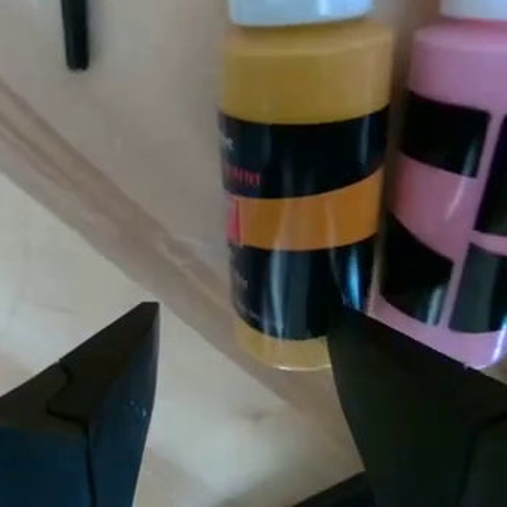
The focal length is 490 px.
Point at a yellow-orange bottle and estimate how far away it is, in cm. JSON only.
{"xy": [301, 194], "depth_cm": 9.2}
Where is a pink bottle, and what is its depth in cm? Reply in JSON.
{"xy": [498, 179], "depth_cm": 9.0}
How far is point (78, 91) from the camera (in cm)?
11.4
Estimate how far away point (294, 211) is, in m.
0.094
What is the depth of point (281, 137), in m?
0.088
